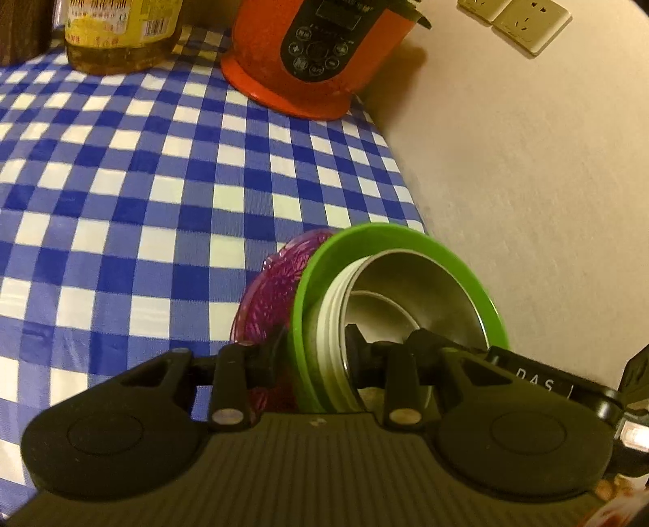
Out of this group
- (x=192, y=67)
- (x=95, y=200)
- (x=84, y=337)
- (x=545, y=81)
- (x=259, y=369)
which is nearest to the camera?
(x=259, y=369)

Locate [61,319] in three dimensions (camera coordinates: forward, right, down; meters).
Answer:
(0.141, -0.165, 0.041)

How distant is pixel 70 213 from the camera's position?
0.573ft

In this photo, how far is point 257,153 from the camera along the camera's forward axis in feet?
0.975

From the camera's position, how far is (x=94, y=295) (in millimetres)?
161

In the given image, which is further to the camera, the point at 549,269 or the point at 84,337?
the point at 549,269

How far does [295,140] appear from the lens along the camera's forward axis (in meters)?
0.336

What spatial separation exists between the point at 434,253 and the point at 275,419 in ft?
0.523

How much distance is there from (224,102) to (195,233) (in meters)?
0.192

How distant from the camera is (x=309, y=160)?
330 millimetres

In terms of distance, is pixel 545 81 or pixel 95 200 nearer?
pixel 95 200

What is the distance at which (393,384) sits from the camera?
0.077m

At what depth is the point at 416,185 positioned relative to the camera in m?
0.395

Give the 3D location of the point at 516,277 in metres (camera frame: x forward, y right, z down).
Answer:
(0.266, 0.207, 0.022)

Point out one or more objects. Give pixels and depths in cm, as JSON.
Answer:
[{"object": "red electric cooker", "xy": [320, 56], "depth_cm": 27.8}, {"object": "steel bowl", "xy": [426, 292], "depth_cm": 18.4}, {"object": "purple patterned plate", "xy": [267, 292], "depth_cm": 17.0}, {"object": "checked tablecloth", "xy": [121, 182], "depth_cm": 20.9}, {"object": "large oil bottle", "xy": [121, 36], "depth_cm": 21.5}, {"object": "green bowl", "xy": [389, 239], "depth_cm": 18.2}]

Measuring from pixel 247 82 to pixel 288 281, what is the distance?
28.7 cm

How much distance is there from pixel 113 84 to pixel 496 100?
451 mm

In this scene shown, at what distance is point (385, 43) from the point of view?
28.6 centimetres
